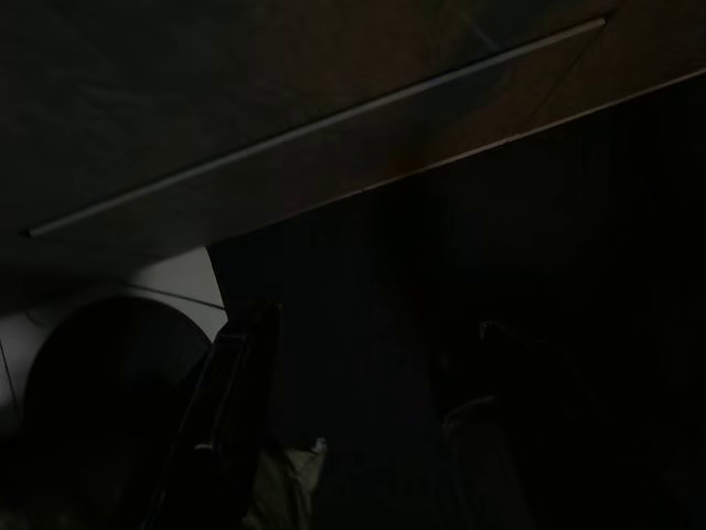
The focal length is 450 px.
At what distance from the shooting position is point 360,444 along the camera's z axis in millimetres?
624

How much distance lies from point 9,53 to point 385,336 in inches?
20.64

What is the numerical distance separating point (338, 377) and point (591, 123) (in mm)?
500

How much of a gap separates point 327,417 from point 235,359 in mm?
585

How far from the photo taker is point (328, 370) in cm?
63.3

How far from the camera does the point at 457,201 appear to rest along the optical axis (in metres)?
0.62

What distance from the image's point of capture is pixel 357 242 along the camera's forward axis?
63.7 cm

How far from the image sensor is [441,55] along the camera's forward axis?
0.29m

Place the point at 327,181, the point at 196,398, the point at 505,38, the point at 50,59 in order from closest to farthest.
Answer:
the point at 196,398 < the point at 50,59 < the point at 505,38 < the point at 327,181

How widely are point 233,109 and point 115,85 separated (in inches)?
2.75

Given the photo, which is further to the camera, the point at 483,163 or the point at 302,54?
the point at 483,163

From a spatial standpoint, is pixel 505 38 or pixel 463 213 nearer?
pixel 505 38

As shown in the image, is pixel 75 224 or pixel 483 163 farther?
pixel 483 163

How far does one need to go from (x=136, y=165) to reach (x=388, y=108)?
0.616 feet

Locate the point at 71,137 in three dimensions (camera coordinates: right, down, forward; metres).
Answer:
(-0.156, -0.068, 0.242)

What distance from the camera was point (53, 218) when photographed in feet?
1.14

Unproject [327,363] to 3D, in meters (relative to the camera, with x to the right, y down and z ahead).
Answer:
(-0.041, 0.145, 0.634)

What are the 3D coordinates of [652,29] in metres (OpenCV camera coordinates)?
(0.249, -0.195, 0.372)

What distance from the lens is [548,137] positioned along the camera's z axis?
62.1cm

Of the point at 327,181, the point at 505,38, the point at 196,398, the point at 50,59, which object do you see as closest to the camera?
the point at 196,398

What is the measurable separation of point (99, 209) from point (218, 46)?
217mm

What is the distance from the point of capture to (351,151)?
422 mm

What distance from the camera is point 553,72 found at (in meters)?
0.39
